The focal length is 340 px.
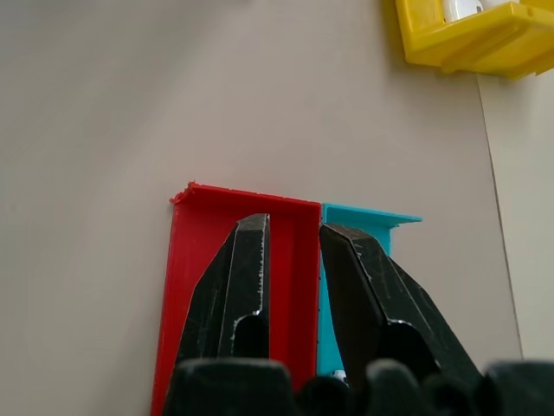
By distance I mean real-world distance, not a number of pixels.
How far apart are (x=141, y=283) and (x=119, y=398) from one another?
0.048 m

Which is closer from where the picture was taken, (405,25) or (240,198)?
(240,198)

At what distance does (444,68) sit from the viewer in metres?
0.249

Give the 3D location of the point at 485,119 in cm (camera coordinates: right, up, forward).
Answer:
(17.0, 7.1, 27.0)

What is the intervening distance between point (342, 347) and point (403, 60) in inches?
9.07

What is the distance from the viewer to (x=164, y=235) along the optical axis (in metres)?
0.160

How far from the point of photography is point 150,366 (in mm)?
149

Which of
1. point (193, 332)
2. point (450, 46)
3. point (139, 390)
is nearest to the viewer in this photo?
point (193, 332)

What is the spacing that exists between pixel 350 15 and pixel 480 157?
5.76 inches

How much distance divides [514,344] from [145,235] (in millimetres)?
264

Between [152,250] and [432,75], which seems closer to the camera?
[152,250]

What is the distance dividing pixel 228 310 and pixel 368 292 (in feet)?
0.088

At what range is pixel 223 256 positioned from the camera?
74mm

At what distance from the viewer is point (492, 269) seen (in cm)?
24.8

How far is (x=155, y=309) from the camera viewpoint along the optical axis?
0.506 ft

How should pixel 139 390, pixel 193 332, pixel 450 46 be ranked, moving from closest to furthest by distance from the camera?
1. pixel 193 332
2. pixel 139 390
3. pixel 450 46

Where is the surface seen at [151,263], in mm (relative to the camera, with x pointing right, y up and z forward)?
(-55, -26, 156)

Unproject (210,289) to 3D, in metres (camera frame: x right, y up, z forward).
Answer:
(-0.012, -0.016, 0.067)

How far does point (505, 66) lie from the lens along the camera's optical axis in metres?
0.262

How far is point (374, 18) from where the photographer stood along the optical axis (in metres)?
0.240

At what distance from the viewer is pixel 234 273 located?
0.221 feet

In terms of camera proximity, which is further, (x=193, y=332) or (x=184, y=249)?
(x=184, y=249)

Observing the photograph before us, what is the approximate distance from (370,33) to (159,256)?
203mm
